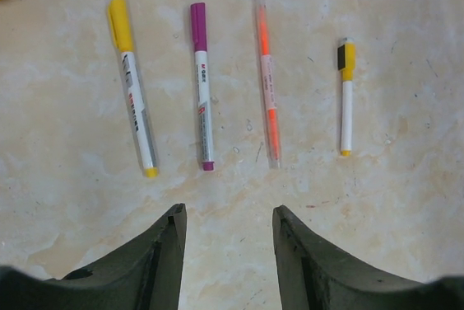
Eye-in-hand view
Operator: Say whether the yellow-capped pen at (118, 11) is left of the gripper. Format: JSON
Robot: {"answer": true}
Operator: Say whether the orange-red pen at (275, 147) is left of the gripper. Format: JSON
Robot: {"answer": false}
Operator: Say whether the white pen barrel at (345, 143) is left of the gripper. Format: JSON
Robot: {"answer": false}
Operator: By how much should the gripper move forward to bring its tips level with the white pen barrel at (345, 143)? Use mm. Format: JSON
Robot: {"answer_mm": 142}
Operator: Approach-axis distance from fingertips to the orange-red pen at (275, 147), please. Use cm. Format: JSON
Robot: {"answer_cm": 12.4}
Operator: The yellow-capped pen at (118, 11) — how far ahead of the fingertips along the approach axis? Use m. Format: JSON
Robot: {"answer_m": 0.172}
